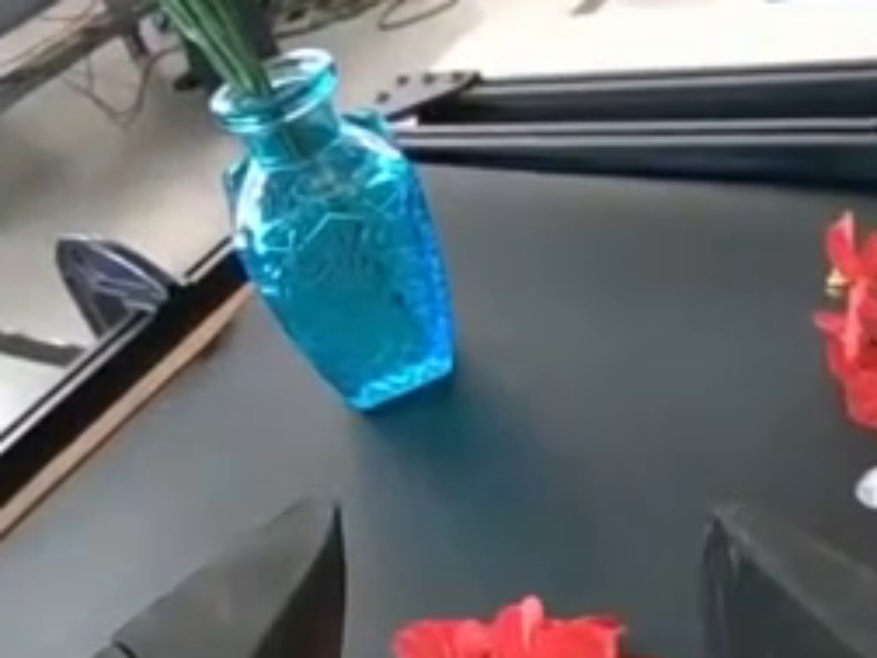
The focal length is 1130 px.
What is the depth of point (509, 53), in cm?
64.9
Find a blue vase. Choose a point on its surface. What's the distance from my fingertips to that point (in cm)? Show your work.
Where the fingertips would meet: pixel (536, 562), depth ≈ 11.0 cm
Blue vase: pixel (335, 238), depth ≈ 38.7 cm
Ahead = object depth − fingertip depth = 38.7 − 11.0 = 27.7 cm
Right of the fingertips ≈ -4.3 cm
Down from the fingertips ≈ -6.2 cm
Total distance = √(ahead² + right² + down²) = √(27.7² + (-4.3)² + (-6.2)²) = 28.7 cm
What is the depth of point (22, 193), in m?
3.484
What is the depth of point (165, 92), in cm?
378.6
